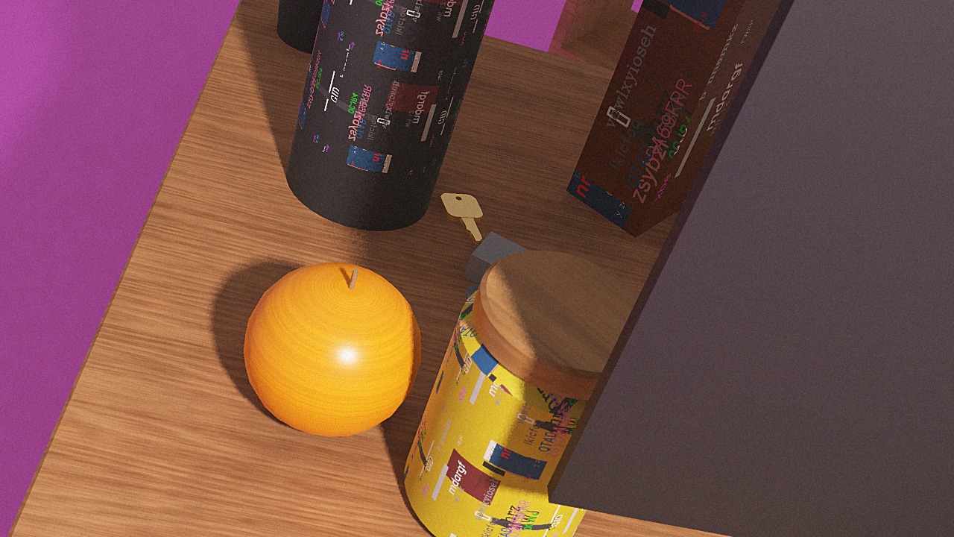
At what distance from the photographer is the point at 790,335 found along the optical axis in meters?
0.37

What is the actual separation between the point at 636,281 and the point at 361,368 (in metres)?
0.26

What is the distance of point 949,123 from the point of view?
32.0 centimetres

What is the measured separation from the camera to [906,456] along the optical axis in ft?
1.32

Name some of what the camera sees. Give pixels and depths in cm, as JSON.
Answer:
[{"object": "jar", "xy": [514, 396], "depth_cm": 44.0}]

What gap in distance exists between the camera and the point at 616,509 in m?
0.42

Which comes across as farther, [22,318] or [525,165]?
[22,318]

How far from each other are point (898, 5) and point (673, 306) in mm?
111

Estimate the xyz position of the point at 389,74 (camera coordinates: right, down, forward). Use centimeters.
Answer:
(-4.6, -10.1, 60.1)

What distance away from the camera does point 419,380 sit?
1.894 feet

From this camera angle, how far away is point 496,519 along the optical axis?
47.6cm

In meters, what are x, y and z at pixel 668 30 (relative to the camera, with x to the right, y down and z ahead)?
(0.111, -0.138, 0.673)

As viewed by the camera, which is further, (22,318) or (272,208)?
(22,318)

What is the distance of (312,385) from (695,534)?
0.20 m

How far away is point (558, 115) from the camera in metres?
0.84

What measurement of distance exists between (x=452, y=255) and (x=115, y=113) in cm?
161.2

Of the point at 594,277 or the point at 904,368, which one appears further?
the point at 594,277

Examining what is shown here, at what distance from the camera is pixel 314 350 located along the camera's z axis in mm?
483
